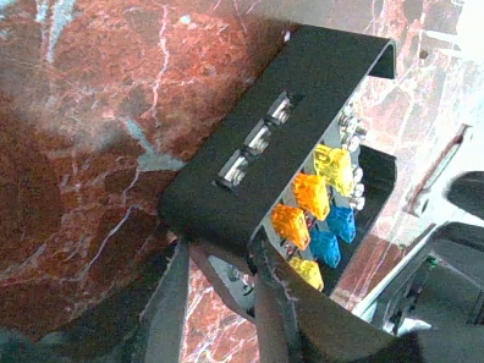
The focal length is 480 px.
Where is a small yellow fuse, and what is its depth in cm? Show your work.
Pixel: (331, 161)
Edge pixels: (315, 170), (351, 170)
Apparent size = 351 − 315 = 36 px
Real size ≈ 1.2 cm
Depth = focal length × real size ÷ apparent size = 480 × 1.2 ÷ 36 = 16.0 cm
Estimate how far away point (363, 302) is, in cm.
38.3
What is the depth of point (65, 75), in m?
0.101
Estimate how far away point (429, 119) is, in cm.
34.6
